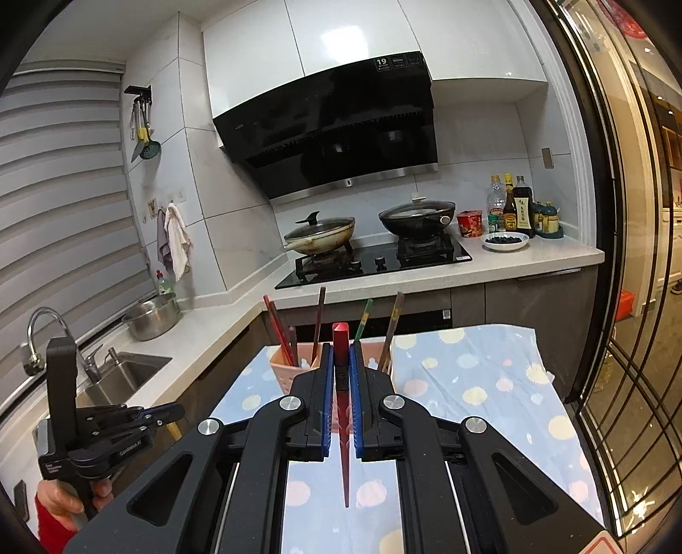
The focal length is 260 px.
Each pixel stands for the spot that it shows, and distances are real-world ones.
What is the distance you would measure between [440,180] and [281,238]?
3.049ft

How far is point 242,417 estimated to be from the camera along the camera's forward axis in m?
0.47

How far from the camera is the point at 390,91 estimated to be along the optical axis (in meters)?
0.77

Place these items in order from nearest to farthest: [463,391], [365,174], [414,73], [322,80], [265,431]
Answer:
[265,431] → [463,391] → [414,73] → [322,80] → [365,174]

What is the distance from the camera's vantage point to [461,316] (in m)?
0.82

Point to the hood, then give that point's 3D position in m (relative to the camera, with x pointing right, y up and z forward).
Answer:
(336, 128), at (-0.025, 0.633, 0.925)

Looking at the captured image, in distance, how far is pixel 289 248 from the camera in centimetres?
109.7

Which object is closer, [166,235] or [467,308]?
[467,308]

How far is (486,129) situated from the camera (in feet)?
3.35

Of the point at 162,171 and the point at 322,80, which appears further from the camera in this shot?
the point at 162,171

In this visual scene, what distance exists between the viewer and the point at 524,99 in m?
0.80

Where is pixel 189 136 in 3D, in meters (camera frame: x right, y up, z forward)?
(-0.604, 0.594, 0.791)

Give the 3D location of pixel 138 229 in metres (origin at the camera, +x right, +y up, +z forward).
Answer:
(-0.997, 0.276, 0.983)

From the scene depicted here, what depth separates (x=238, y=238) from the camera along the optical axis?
1091mm

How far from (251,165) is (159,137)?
48.7 cm

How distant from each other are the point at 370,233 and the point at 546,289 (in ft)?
2.97

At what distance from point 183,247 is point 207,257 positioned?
0.402ft

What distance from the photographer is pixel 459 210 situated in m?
1.22
